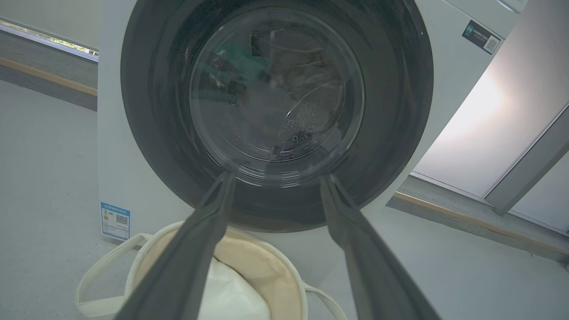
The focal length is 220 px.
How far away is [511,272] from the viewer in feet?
3.856

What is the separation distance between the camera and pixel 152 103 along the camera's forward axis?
1.176 feet

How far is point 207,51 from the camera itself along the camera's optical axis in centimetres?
35.5

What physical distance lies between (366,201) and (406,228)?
95.6cm

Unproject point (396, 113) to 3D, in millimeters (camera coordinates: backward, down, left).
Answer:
(-359, -69, -189)

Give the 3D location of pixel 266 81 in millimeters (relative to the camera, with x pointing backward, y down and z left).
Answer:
(-390, -132, 29)

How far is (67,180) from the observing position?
2.229 ft

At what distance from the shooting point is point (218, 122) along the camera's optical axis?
16.69 inches

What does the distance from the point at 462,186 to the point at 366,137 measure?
6.120 feet

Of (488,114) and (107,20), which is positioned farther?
(488,114)

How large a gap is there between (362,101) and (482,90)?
1.544 m

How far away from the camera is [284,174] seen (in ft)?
1.570

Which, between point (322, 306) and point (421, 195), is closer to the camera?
point (322, 306)

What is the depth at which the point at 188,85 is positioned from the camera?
14.98 inches

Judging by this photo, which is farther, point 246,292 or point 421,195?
point 421,195

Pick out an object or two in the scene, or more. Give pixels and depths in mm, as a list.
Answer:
- door [275,89]: 397 mm
- basket [266,266]: 494 mm

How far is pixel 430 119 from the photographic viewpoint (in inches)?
15.32

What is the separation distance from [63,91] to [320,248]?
1.410 m
